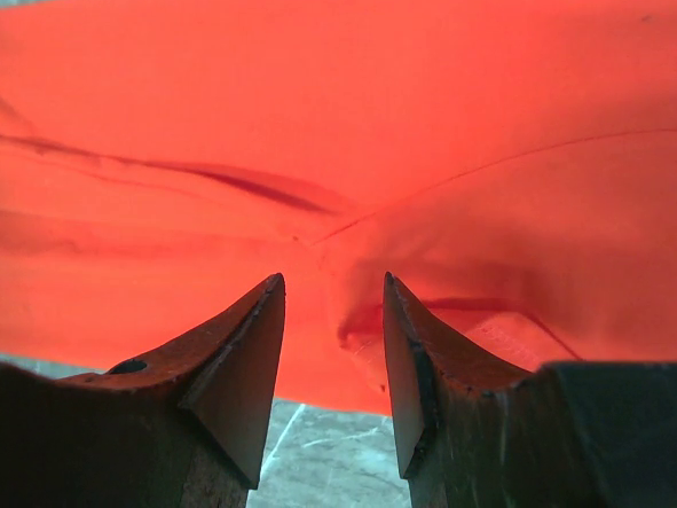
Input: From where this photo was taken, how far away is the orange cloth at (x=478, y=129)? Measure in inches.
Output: 7.2 in.
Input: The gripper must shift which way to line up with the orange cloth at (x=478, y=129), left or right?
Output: Right.
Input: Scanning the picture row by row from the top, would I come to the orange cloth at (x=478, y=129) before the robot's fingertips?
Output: Yes.
